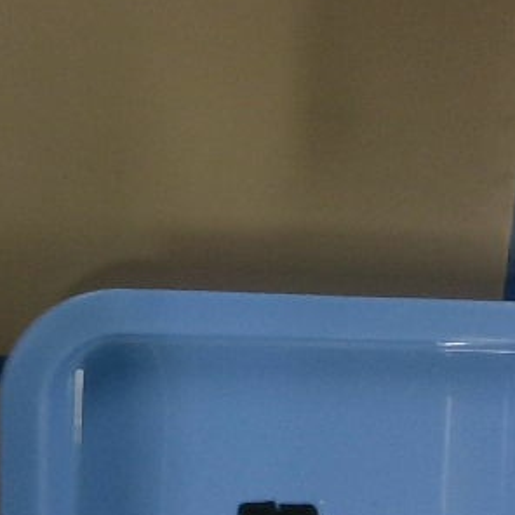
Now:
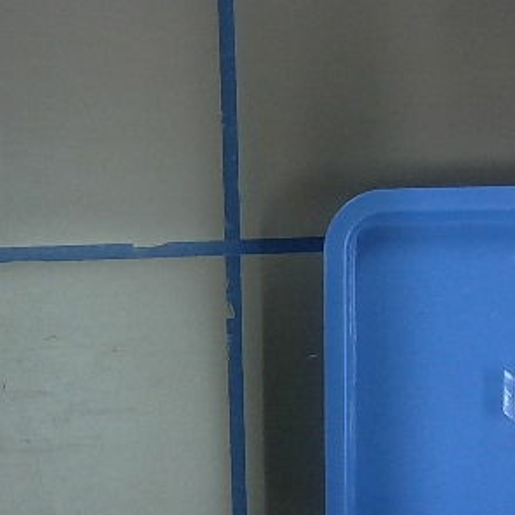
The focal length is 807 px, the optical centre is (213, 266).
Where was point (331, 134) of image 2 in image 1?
[43, 170]
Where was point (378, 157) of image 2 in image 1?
[130, 219]
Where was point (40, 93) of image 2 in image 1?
out of view
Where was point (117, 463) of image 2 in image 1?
out of view
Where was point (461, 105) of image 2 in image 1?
[288, 137]
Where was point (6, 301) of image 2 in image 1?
out of view
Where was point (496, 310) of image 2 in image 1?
[320, 494]
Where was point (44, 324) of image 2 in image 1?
out of view
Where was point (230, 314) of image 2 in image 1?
out of view
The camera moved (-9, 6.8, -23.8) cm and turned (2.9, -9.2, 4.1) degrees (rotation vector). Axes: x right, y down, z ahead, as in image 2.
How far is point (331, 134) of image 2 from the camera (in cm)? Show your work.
Match in image 1: (43, 170)
Lens distortion: small
Corrected for the turn = (43, 170) rotated by (-2.9, 9.2, -4.1) degrees = (171, 220)
Disparity in x = 171 - 331 = -160 px
Pixels from centre = 171 - 213 = -42 px
Depth = (focal length × move right - pixels from centre × move ahead) / disparity = (807 × (-9) - (-42) × (-23.8)) / (-160) = (-7263 - 999.6) / (-160) = -8262.6 / (-160) = 51.6 cm
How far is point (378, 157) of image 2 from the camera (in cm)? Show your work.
Match in image 1: (130, 219)
Lens distortion: small
Corrected for the turn = (130, 219) rotated by (-2.9, 9.2, -4.1) degrees = (258, 261)
Disparity in x = 258 - 378 = -120 px
Pixels from centre = 258 - 213 = 45 px
Depth = (focal length × move right - pixels from centre × move ahead) / disparity = (807 × (-9) - 45 × (-23.8)) / (-120) = (-7263 - (-1071)) / (-120) = -6192 / (-120) = 51.6 cm
